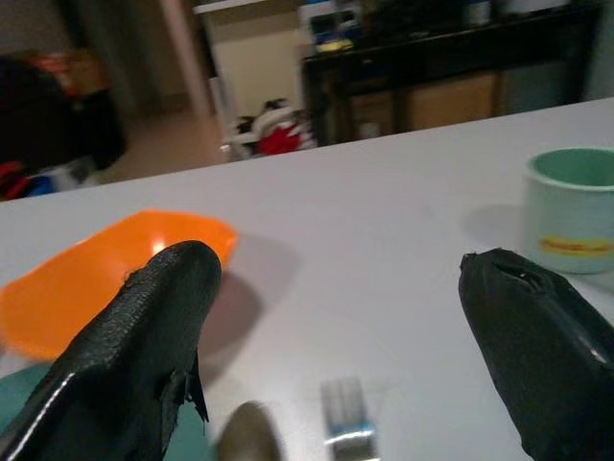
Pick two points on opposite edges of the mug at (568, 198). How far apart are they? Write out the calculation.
Actual span ≈ 10.6 cm
Edges: (568, 149), (568, 272)
Span in pixels = 272 - 149 = 123 px
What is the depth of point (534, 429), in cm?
7.2
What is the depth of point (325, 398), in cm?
25.6
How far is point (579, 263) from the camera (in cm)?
30.7
